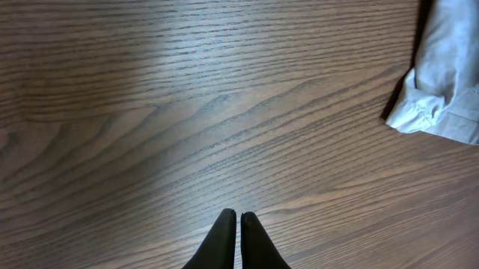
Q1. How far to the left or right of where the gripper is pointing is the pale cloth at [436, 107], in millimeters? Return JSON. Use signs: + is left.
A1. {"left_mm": -205}

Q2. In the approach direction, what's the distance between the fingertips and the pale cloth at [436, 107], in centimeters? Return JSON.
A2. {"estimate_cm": 16.8}

